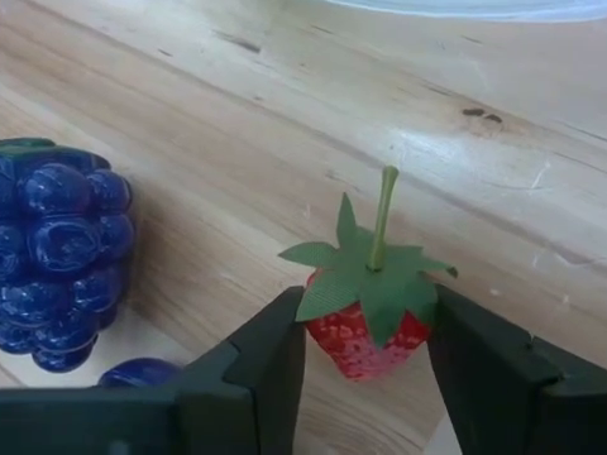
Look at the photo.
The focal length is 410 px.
With a left-right mirroring error, which side of the gripper would the grapes at 29,253 show up on in the camera image, left or right? Format: JSON
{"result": "right"}

Going left to right through the image, is the red strawberry at 366,321 the first of the red strawberry at 366,321 and the grapes at 29,253 you would count? Format: JSON
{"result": "no"}

